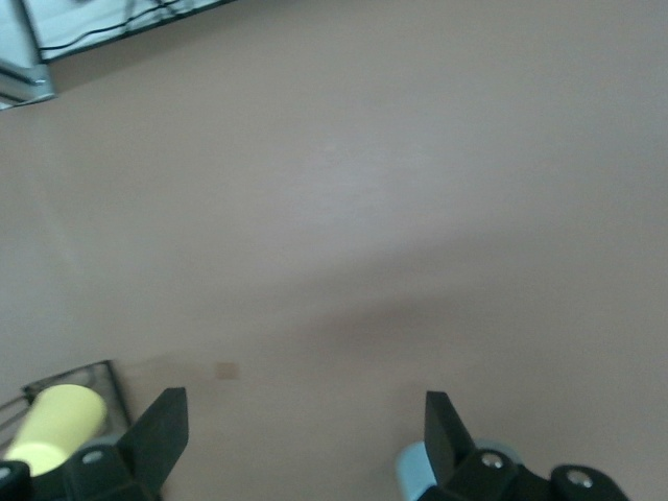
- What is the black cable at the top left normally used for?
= A cable like that is normally used to carry power or signals.
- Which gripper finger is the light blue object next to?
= The light blue object is next to the gripper finger on the right.
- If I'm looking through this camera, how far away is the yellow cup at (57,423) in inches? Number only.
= 17.5
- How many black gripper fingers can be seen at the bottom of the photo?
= There are two black gripper fingers.
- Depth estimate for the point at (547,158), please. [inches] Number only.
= 19.4
